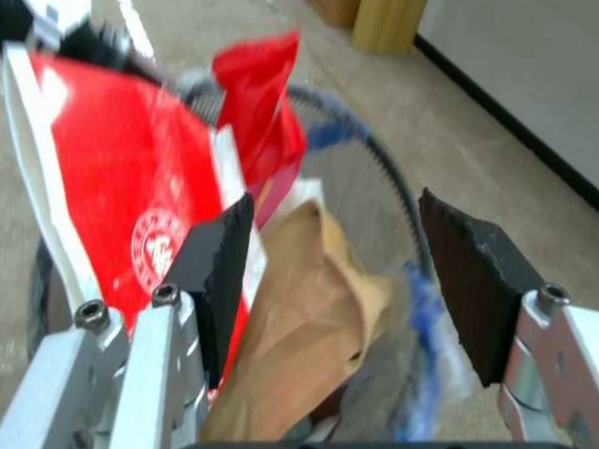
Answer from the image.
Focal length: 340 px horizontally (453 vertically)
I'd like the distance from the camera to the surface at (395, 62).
About 153.1 centimetres

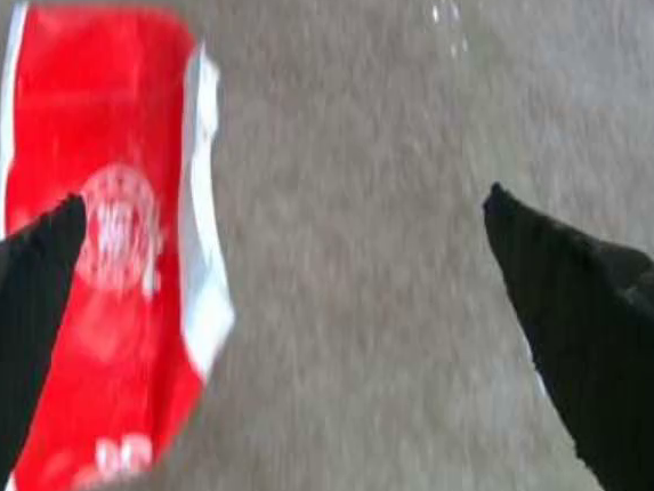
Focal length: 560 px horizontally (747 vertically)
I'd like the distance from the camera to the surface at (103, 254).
About 20.6 centimetres

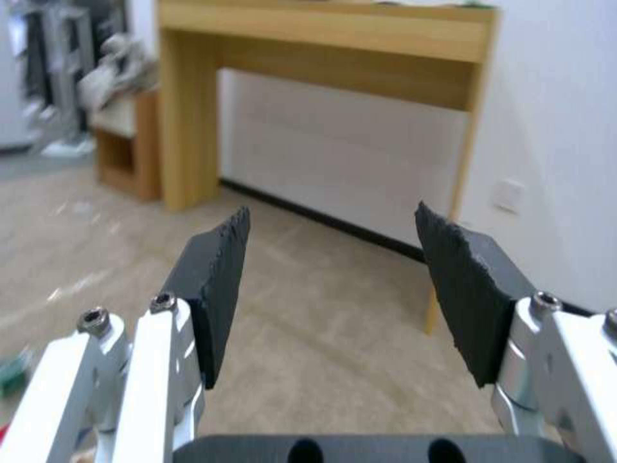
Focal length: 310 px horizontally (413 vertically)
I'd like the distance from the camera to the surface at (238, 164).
About 196.2 centimetres

